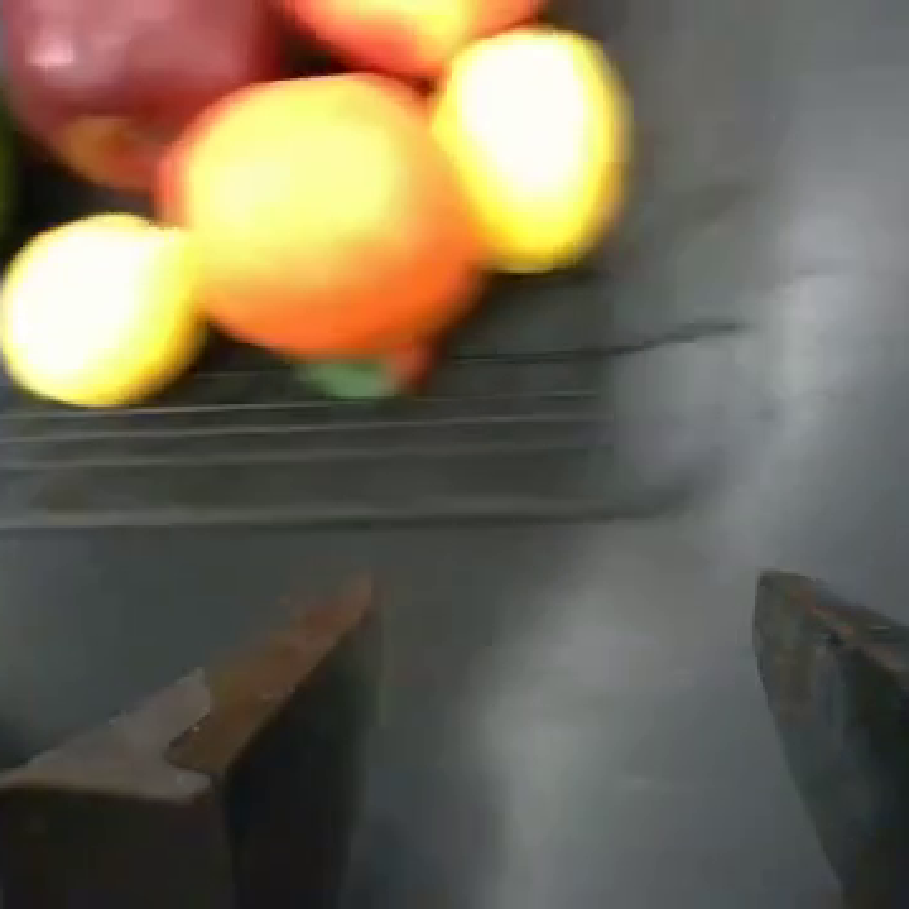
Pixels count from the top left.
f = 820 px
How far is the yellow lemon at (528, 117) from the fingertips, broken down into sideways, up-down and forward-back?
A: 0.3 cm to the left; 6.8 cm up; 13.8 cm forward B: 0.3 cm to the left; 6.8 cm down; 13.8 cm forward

A

